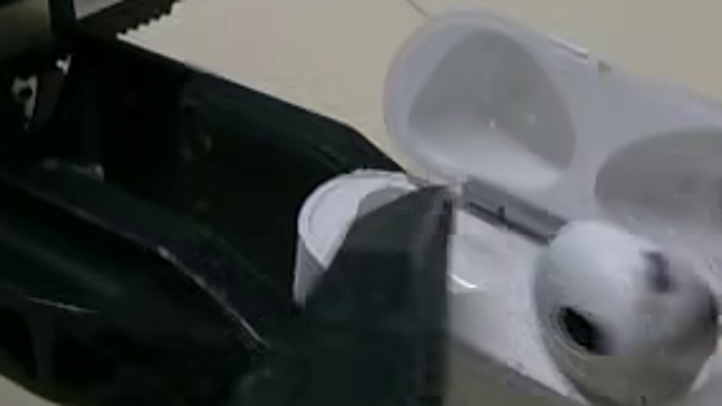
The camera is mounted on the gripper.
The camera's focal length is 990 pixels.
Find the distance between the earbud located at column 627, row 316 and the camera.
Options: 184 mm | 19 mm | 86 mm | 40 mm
86 mm
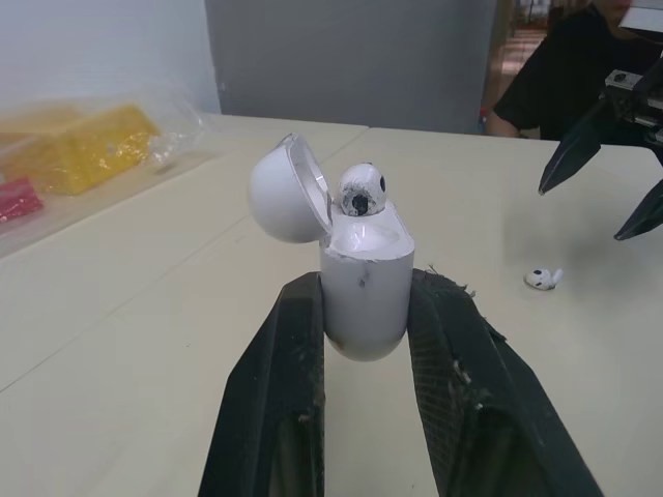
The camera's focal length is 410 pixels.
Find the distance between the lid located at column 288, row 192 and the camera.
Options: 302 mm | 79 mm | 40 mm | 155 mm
79 mm
